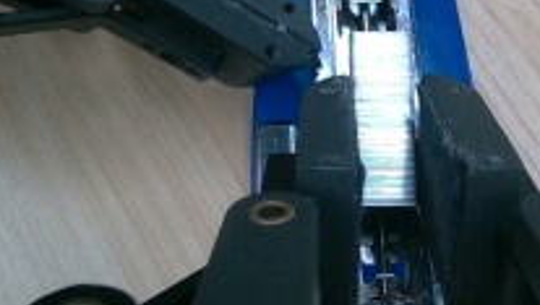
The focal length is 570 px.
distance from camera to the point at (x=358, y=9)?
12.3 centimeters
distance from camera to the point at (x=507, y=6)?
15.3 centimeters
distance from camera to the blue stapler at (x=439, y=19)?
14.3 centimeters
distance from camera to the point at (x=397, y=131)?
9.6 centimeters
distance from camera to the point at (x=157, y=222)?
14.8 centimeters
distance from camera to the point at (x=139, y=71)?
16.0 centimeters
